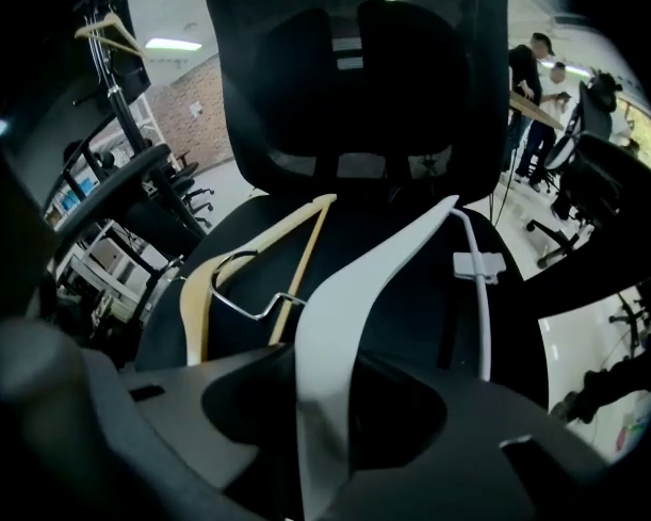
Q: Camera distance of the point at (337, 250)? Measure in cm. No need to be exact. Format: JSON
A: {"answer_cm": 21}
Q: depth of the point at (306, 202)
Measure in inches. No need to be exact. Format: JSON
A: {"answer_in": 12}
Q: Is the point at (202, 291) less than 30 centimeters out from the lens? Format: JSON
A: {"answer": true}
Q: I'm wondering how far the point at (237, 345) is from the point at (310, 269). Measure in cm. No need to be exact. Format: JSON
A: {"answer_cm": 12}
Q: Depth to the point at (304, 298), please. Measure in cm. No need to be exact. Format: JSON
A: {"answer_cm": 18}
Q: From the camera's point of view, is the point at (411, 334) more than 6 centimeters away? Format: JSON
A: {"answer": true}
